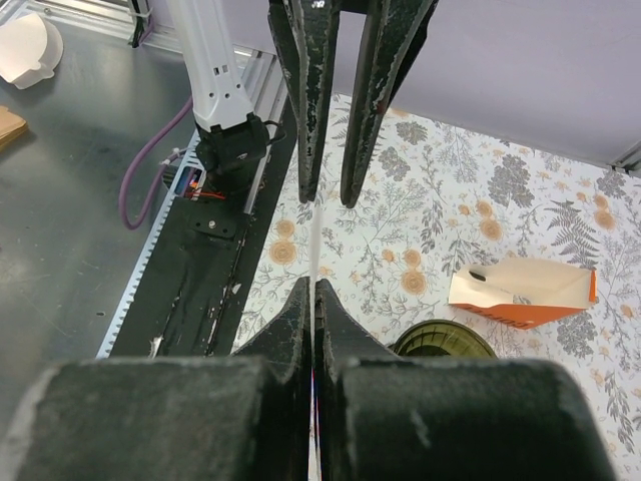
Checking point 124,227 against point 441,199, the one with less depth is point 124,227.
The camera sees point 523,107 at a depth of 768 millimeters.
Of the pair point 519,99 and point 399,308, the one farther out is point 519,99.
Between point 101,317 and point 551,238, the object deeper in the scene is point 551,238.
